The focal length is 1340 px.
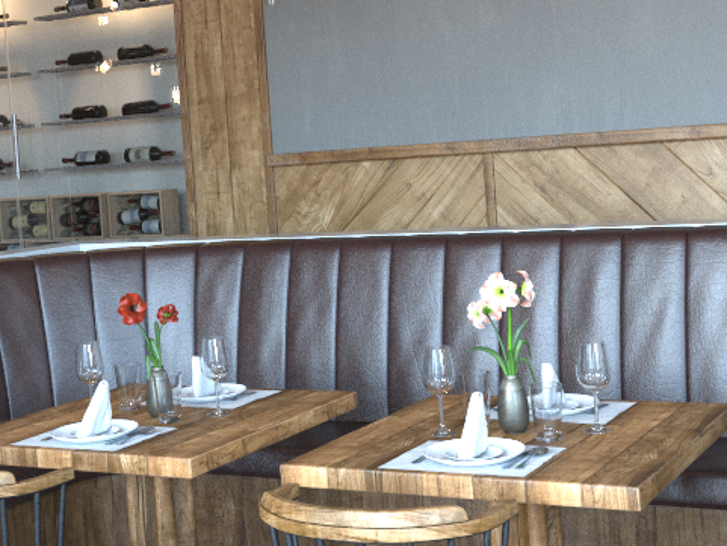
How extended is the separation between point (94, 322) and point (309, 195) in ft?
8.25

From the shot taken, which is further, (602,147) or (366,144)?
(366,144)

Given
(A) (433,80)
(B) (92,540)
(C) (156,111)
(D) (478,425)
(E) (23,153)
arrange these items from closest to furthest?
(D) (478,425) → (B) (92,540) → (A) (433,80) → (C) (156,111) → (E) (23,153)

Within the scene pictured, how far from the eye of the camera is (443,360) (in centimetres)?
330

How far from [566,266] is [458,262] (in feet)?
1.29

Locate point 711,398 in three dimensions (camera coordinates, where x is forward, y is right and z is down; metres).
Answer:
(4.26, 1.09, 0.39)

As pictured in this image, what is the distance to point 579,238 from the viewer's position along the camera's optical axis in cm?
452

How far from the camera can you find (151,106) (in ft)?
26.3

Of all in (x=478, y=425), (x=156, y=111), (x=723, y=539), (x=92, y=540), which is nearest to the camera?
(x=478, y=425)

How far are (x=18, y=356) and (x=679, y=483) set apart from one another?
2482 mm

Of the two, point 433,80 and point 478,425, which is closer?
point 478,425

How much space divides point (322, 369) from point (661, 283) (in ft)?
4.23

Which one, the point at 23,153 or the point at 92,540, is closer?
the point at 92,540

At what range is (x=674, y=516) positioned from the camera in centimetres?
392

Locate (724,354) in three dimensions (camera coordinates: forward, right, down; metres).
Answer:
(4.24, 1.13, 0.25)

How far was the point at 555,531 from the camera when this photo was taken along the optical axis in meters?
3.33

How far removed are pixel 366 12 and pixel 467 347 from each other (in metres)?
3.08

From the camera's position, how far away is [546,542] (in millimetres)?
3254

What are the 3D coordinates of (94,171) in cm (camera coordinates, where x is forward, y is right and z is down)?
(825, -167, -63)

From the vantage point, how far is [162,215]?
805 centimetres

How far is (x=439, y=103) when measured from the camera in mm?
7080

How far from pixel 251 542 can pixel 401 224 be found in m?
2.94

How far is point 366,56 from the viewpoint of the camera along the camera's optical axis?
7.25 m
